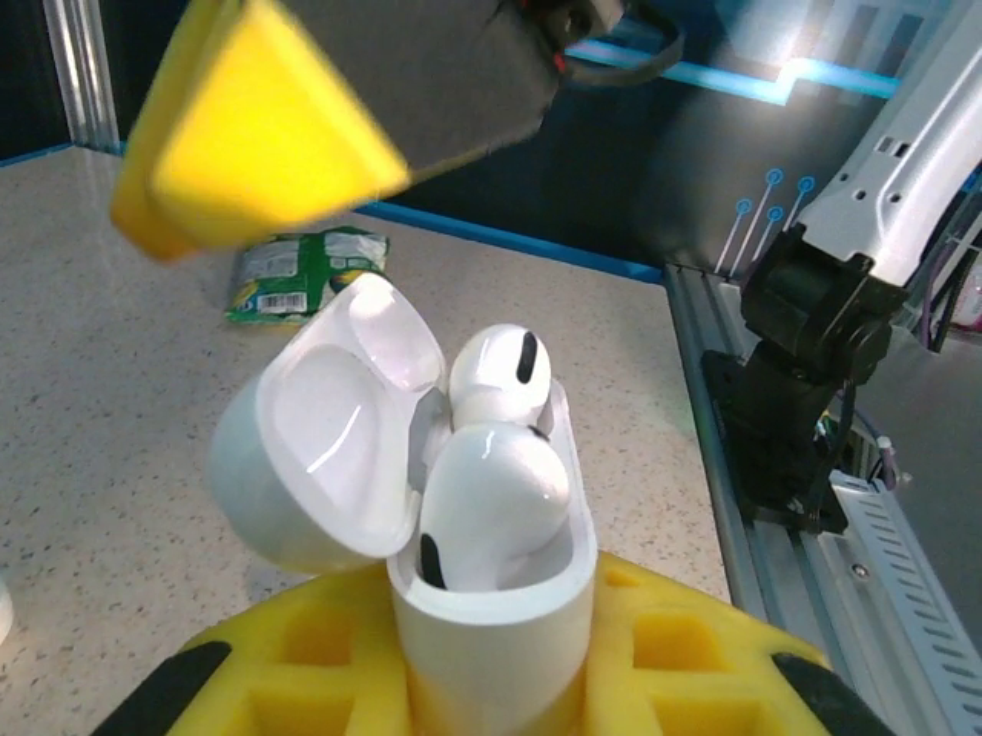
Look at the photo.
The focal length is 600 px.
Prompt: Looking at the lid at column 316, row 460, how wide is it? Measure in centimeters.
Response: 2.1

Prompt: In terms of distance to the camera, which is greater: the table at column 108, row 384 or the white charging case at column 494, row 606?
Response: table

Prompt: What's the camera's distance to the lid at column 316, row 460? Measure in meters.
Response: 0.054

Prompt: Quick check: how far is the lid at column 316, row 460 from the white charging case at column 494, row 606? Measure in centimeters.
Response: 2.0

